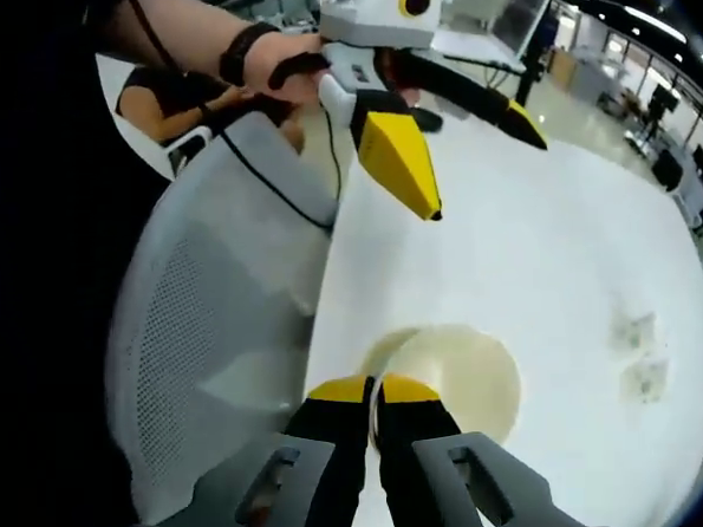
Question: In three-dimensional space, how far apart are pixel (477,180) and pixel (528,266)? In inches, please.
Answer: 6.2 in

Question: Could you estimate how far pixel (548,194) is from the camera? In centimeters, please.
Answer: 31.7 cm

